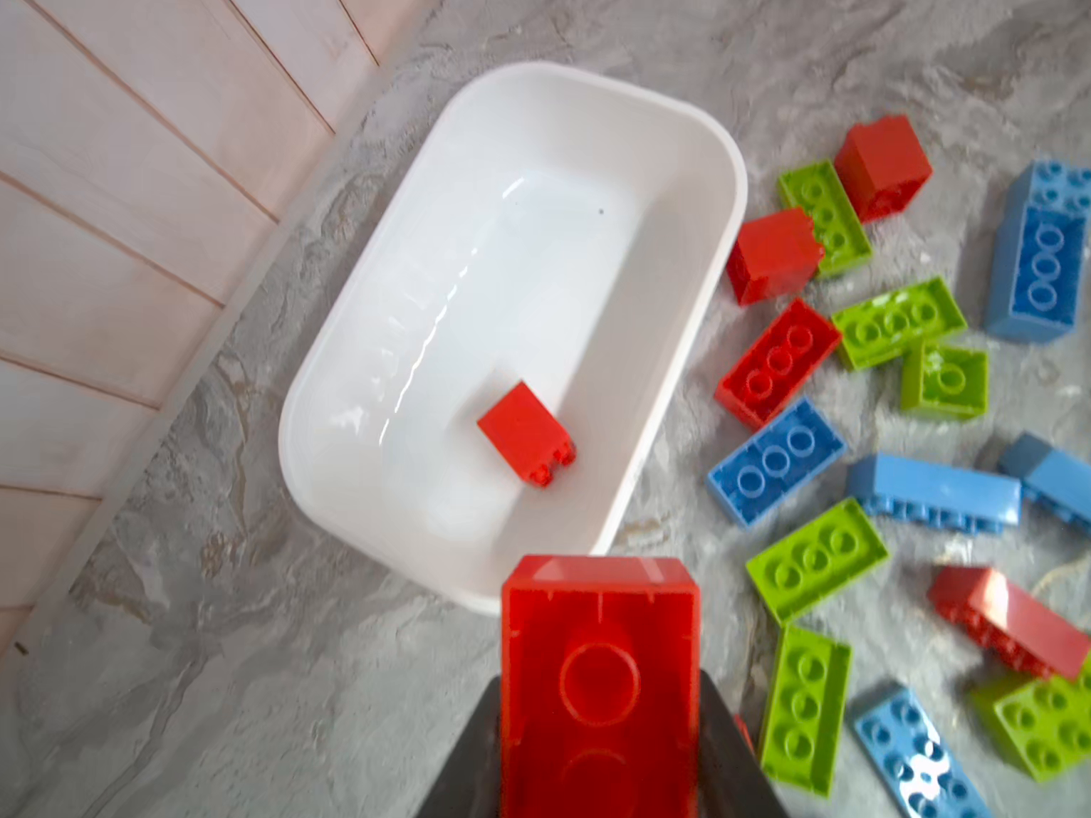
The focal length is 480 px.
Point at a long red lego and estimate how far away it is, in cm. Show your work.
Position in the image: (1010, 624)
Opposite edges: (990, 648), (1030, 594)
Apparent span = sqrt((1030 - 990)^2 + (648 - 594)^2) = 67 px
True span: about 2.8 cm
Depth = focal length * true span / apparent span = 480 * 2.8 / 67 = 20.1 cm
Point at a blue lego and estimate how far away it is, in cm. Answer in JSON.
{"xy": [1082, 494], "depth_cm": 21.4}
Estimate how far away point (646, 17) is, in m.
0.335
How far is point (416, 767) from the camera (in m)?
0.243
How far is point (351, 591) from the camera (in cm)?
26.5
